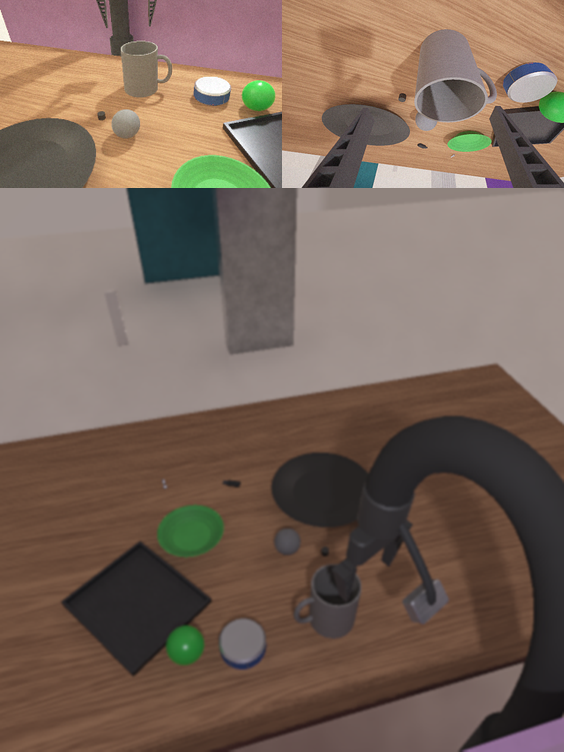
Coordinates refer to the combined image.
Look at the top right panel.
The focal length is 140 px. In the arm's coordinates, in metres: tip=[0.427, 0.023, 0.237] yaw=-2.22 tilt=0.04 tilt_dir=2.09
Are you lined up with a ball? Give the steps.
Ball: pixel (424, 122)
Where the gripper would land: (432, 31)
Error right in the picture ≈ -0.019 m
Error up in the picture ≈ -0.198 m
Picture right, in the arm's axes = (cos(yaw), sin(yaw)) = (cos(-2.22), sin(-2.22)) = (-0.605, -0.797)
Picture up, in the arm's axes = (-sin(yaw), cos(yaw)) = (0.797, -0.605)
Move = error right × picture right + error up × picture up = -0.019 × (-0.605, -0.797) + (-0.198) × (0.797, -0.605) = (-0.146, 0.135) m
Target = tip + move = (0.427, 0.023) + (-0.146, 0.135) = (0.281, 0.158) m
Distance to move = √((-0.146)² + 0.135²) = 0.199 m
Lined up (within 0.02 m)? 0.199 ≥ 0.02, so no
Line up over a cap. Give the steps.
Cap: pixel (402, 97)
Where the gripper would land: (432, 31)
Error right in the picture ≈ -0.069 m
Error up in the picture ≈ -0.149 m
Picture right, in the arm's axes = (cos(yaw), sin(yaw)) = (cos(-2.22), sin(-2.22)) = (-0.605, -0.797)
Picture up, in the arm's axes = (-sin(yaw), cos(yaw)) = (0.797, -0.605)
Move = error right × picture right + error up × picture up = -0.069 × (-0.605, -0.797) + (-0.149) × (0.797, -0.605) = (-0.077, 0.145) m
Target = tip + move = (0.427, 0.023) + (-0.077, 0.145) = (0.350, 0.168) m
Distance to move = √((-0.077)² + 0.145²) = 0.164 m
Lined up before the move (within 0.02 m)? 0.164 ≥ 0.02, so no
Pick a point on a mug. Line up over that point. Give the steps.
Mug: pixel (451, 94)
Where the gripper would land: (432, 31)
Error right in the picture ≈ 0.032 m
Error up in the picture ≈ -0.081 m
Picture right, in the arm's axes = (cos(yaw), sin(yaw)) = (cos(-2.22), sin(-2.22)) = (-0.605, -0.797)
Picture up, in the arm's axes = (-sin(yaw), cos(yaw)) = (0.797, -0.605)
Move = error right × picture right + error up × picture up = 0.032 × (-0.605, -0.797) + (-0.081) × (0.797, -0.605) = (-0.084, 0.024) m
Target = tip + move = (0.427, 0.023) + (-0.084, 0.024) = (0.343, 0.047) m
Distance to move = √((-0.084)² + 0.024²) = 0.087 m
Lined up before the move (within 0.02 m)? 0.087 ≥ 0.02, so no
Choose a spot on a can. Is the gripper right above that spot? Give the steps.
Can: pixel (529, 82)
Where the gripper would land: (432, 31)
Error right in the picture ≈ 0.175 m
Error up in the picture ≈ -0.080 m
Picture right, in the arm's axes = (cos(yaw), sin(yaw)) = (cos(-2.22), sin(-2.22)) = (-0.605, -0.797)
Picture up, in the arm's axes = (-sin(yaw), cos(yaw)) = (0.797, -0.605)
Move = error right × picture right + error up × picture up = 0.175 × (-0.605, -0.797) + (-0.080) × (0.797, -0.605) = (-0.170, -0.091) m
Target = tip + move = (0.427, 0.023) + (-0.170, -0.091) = (0.257, -0.068) m
Distance to move = √((-0.170)² + (-0.091)²) = 0.193 m
Lined up (within 0.02 m)? 0.193 ≥ 0.02, so no
